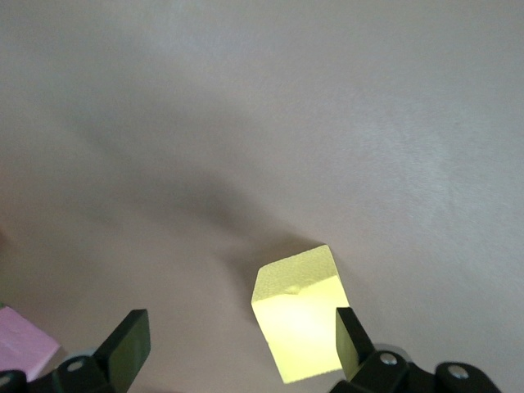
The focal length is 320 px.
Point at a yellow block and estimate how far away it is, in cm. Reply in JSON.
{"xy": [299, 294], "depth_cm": 19.7}
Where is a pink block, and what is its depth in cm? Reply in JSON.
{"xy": [28, 348], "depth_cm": 26.7}
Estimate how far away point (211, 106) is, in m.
0.237
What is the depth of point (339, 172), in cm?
23.9
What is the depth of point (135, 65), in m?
0.235
